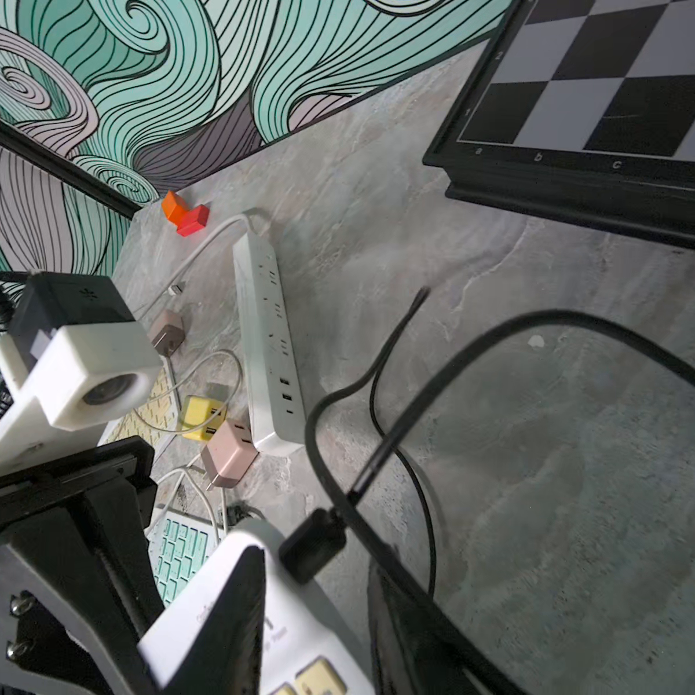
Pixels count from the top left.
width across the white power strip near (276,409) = 4 centimeters
